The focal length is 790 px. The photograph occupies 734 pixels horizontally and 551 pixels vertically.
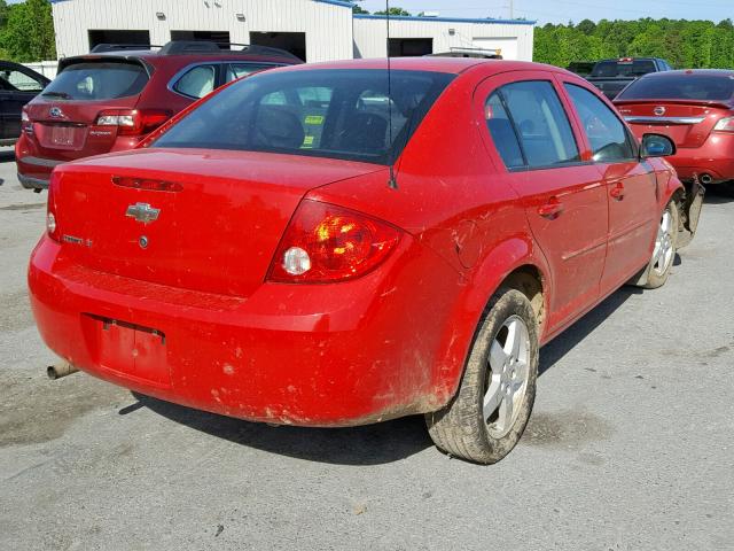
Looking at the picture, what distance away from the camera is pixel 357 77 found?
141 inches

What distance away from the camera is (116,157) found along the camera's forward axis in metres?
3.13

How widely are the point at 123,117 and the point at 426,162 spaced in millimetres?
5274

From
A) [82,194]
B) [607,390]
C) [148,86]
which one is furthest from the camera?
[148,86]

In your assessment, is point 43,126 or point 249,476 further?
point 43,126

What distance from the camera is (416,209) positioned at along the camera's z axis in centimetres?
268

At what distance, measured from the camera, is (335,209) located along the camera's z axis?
2.53 meters

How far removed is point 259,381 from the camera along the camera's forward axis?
8.40ft

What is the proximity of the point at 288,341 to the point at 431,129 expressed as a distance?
1064 millimetres

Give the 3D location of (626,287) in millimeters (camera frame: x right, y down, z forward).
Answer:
(1973, 91, 5977)

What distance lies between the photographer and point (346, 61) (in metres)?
3.85

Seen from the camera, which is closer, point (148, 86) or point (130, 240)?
point (130, 240)

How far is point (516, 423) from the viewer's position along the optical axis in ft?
11.0

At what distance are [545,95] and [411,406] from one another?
1951 mm

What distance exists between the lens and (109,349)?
288cm

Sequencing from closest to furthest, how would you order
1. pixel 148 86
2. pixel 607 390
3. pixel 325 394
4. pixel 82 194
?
pixel 325 394 < pixel 82 194 < pixel 607 390 < pixel 148 86

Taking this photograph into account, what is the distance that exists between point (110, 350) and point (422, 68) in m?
1.81

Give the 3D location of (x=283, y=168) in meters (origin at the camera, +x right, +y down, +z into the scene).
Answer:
(-0.29, -0.38, 2.79)

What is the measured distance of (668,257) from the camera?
19.6 feet

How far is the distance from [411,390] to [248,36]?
31285mm

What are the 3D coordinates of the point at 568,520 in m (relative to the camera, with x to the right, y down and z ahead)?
(0.71, 0.87, 2.79)

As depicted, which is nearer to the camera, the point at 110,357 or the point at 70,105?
the point at 110,357

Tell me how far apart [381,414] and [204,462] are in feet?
3.07
